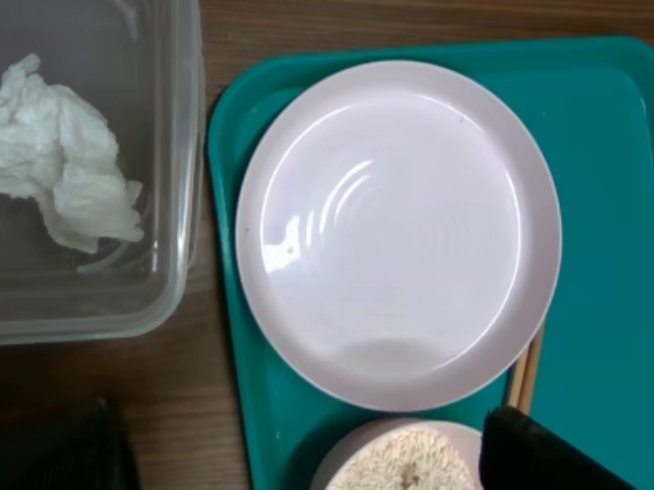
Operator: Suppose the white tissue gets nudged to the right in the picture; would it end up more centred?
Robot: Yes
Operator: Should a planner that only sees the right half of the picture be able to grasp the white tissue?
Robot: No
